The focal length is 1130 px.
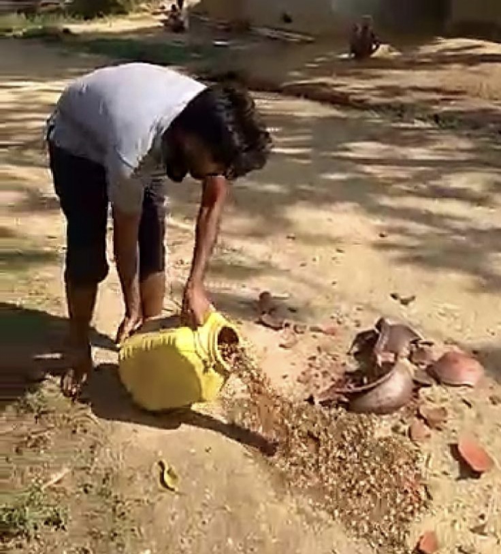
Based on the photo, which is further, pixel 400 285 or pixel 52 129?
pixel 400 285

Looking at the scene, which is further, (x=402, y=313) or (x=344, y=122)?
(x=344, y=122)

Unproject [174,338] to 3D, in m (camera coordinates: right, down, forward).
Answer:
(-0.23, 0.18, 3.40)

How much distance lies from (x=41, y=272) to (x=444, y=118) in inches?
157

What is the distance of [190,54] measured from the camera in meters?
11.8

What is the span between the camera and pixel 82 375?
386 cm

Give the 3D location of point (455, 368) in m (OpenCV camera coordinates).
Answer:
(0.71, 0.32, 3.90)

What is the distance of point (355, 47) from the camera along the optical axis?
10.8m

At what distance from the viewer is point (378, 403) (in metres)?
3.65

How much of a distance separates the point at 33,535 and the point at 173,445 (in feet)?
1.77

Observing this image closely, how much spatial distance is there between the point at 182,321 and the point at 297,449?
54cm

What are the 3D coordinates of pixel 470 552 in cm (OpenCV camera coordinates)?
(61, 76, 313)

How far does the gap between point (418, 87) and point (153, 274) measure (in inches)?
224

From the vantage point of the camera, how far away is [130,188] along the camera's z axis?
10.7 feet

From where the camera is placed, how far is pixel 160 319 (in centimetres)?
378

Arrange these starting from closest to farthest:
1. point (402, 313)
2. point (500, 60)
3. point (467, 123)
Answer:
point (402, 313)
point (467, 123)
point (500, 60)

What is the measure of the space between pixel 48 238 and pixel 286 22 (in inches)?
320

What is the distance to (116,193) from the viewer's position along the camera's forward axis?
10.8ft

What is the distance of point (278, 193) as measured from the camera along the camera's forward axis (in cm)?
605

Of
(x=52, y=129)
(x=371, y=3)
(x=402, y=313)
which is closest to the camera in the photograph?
(x=52, y=129)

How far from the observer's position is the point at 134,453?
3.48 metres

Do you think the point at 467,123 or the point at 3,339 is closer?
the point at 3,339

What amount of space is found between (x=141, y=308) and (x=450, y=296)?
1.31 meters
